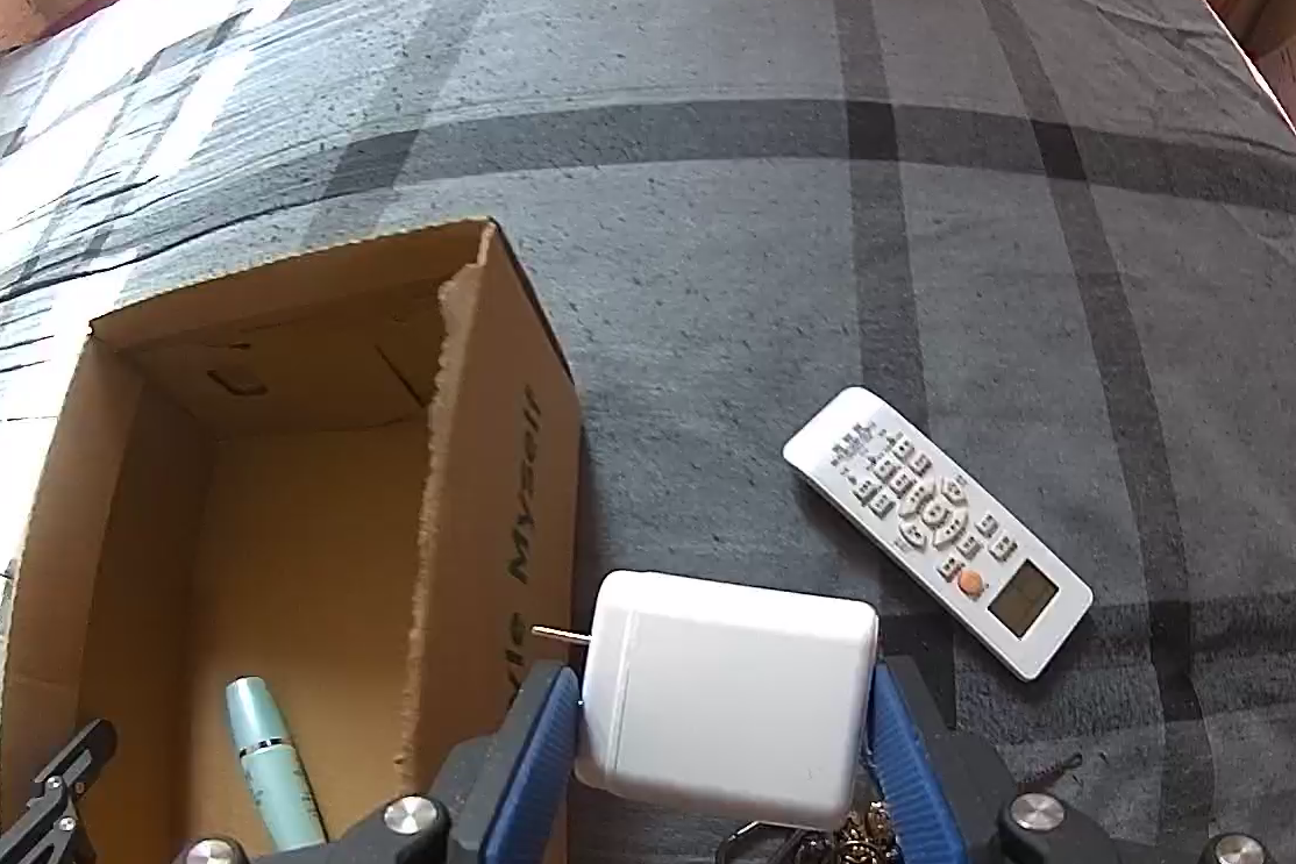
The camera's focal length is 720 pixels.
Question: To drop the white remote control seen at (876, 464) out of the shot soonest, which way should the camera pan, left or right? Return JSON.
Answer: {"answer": "left"}

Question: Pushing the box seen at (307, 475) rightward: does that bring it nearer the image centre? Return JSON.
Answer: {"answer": "yes"}

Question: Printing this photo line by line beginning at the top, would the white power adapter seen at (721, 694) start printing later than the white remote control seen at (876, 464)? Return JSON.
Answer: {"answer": "yes"}

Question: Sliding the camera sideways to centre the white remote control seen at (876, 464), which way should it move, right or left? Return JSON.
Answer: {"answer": "right"}

